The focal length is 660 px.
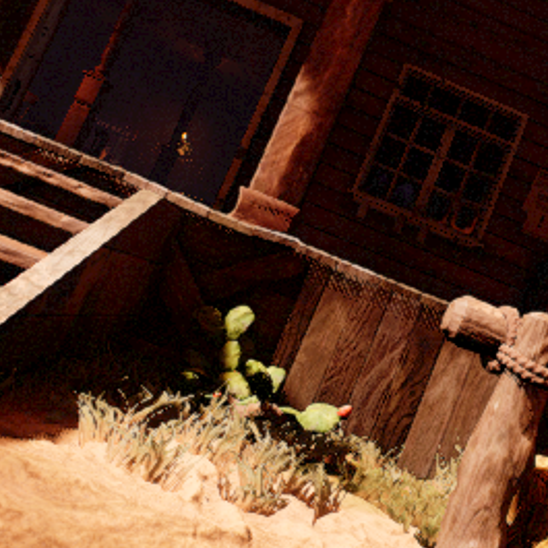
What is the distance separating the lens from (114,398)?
121 inches

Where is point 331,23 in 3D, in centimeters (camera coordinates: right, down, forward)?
(37, -151, 395)

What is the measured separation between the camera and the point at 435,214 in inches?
673

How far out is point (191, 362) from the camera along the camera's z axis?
3801 millimetres

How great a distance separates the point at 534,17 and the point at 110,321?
5.63 meters

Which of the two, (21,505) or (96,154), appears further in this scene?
(96,154)

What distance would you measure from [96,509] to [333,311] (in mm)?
2056

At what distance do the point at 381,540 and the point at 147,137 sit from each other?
1784cm

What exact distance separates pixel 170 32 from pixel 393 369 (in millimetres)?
12846

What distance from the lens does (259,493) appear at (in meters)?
2.35

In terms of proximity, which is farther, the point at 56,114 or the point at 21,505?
the point at 56,114

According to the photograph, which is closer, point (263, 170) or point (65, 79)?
point (263, 170)

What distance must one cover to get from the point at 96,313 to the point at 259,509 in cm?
126

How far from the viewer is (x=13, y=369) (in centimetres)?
232

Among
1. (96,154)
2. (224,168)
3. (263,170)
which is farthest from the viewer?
(224,168)

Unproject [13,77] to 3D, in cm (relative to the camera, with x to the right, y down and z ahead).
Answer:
(-240, -191, 694)

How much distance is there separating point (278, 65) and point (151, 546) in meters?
5.67

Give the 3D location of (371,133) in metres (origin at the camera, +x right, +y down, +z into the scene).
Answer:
(1.04, -1.45, 6.68)

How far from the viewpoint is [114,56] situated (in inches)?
417

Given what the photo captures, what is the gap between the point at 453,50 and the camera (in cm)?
665

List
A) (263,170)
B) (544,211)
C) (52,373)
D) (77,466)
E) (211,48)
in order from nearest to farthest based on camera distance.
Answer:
(77,466) < (52,373) < (263,170) < (544,211) < (211,48)

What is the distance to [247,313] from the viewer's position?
3.59m

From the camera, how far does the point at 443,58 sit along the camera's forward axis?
6642 millimetres
